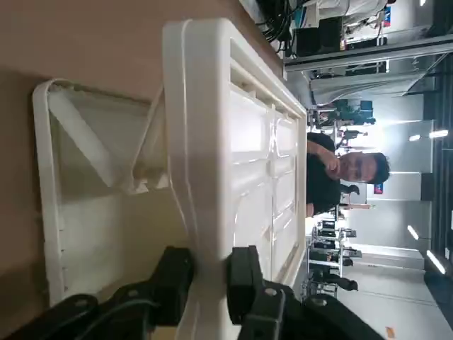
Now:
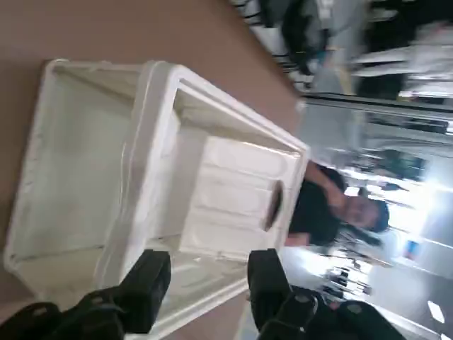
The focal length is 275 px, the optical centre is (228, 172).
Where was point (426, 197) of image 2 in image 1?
[381, 134]
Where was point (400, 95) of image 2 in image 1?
[341, 45]
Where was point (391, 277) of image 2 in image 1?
[370, 215]
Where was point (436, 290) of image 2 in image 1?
[407, 214]
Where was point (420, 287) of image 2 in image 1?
[395, 215]
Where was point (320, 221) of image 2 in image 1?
[320, 187]
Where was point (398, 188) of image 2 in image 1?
[358, 133]
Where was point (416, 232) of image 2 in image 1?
hidden
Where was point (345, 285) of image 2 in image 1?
[333, 235]
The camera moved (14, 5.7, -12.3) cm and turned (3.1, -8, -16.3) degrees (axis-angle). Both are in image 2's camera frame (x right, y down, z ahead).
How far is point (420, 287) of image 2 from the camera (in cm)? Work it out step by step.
Match in image 1: (395, 215)
Lens distortion: small
Corrected for the turn = (395, 215) rotated by (-3.1, 8, 16.3) degrees = (431, 292)
Shift in x = 431 − 420 = 11 px
Pixels from centre = 431 − 228 = 203 px
Depth = (focal length × move right − pixels from centre × move ahead) / shift = (275 × 14 − 203 × (-12.3)) / 11 = (3850 − (-2496.9)) / 11 = 6346.9 / 11 = 577.0 cm
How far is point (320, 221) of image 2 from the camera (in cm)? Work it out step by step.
Match in image 1: (320, 187)
Lens distortion: small
Corrected for the turn = (320, 187) rotated by (-3.1, 8, 16.3) degrees = (355, 236)
Shift in x = 355 − 320 = 35 px
Pixels from centre = 355 − 228 = 127 px
Depth = (focal length × move right − pixels from centre × move ahead) / shift = (275 × 14 − 127 × (-12.3)) / 35 = (3850 − (-1562.1)) / 35 = 5412.1 / 35 = 154.6 cm
